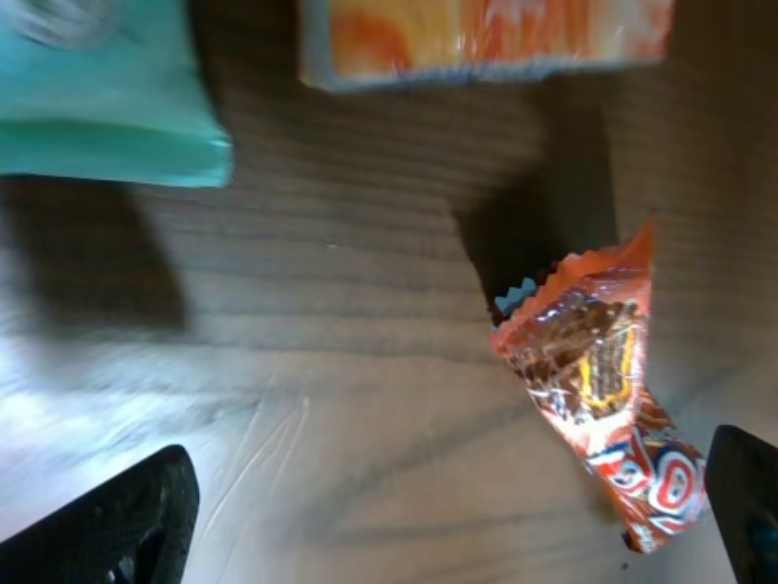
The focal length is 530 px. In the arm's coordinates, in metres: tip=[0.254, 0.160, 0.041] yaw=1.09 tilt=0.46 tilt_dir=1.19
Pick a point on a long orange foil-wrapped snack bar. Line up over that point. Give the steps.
Long orange foil-wrapped snack bar: at (568, 341)
Where the gripper would land: (351, 356)
Offset right in the image ~ 0.050 m
Offset up in the image ~ 0.005 m
Image right, in the arm's axes = (cos(yaw), sin(yaw)) = (cos(1.09), sin(1.09)) = (0.462, 0.887)
Image up, in the arm's axes = (-sin(yaw), cos(yaw)) = (-0.887, 0.462)
Move = offset right * image right + offset up * image up = 0.050 * (0.462, 0.887) + 0.005 * (-0.887, 0.462) = (0.019, 0.047) m
New position = tip + move = (0.254, 0.160) + (0.019, 0.047) = (0.273, 0.207) m
Distance to move = sqrt(0.019**2 + 0.047**2) = 0.051 m
Lined up to begin with (within 0.02 m)? 0.051 >= 0.02, so no
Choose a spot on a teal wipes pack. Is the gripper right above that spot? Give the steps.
Teal wipes pack: at (67, 98)
Where the gripper would land: (351, 356)
Offset right in the image ~ -0.048 m
Offset up in the image ~ 0.065 m
Image right, in the arm's axes = (cos(yaw), sin(yaw)) = (cos(1.09), sin(1.09)) = (0.462, 0.887)
Image up, in the arm's axes = (-sin(yaw), cos(yaw)) = (-0.887, 0.462)
Move = offset right * image right + offset up * image up = -0.048 * (0.462, 0.887) + 0.065 * (-0.887, 0.462) = (-0.080, -0.013) m
New position = tip + move = (0.254, 0.160) + (-0.080, -0.013) = (0.174, 0.147) m
Distance to move = sqrt((-0.080)**2 + (-0.013)**2) = 0.081 m
Lined up (within 0.02 m)? 0.081 >= 0.02, so no
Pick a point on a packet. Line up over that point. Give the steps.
Packet: at (376, 41)
Where the gripper would land: (351, 356)
Offset right in the image ~ 0.000 m
Offset up in the image ~ 0.073 m
Image right, in the arm's axes = (cos(yaw), sin(yaw)) = (cos(1.09), sin(1.09)) = (0.462, 0.887)
Image up, in the arm's axes = (-sin(yaw), cos(yaw)) = (-0.887, 0.462)
Move = offset right * image right + offset up * image up = 0.000 * (0.462, 0.887) + 0.073 * (-0.887, 0.462) = (-0.065, 0.034) m
New position = tip + move = (0.254, 0.160) + (-0.065, 0.034) = (0.189, 0.194) m
Distance to move = sqrt((-0.065)**2 + 0.034**2) = 0.073 m
Lined up to begin with (within 0.02 m)? 0.073 >= 0.02, so no
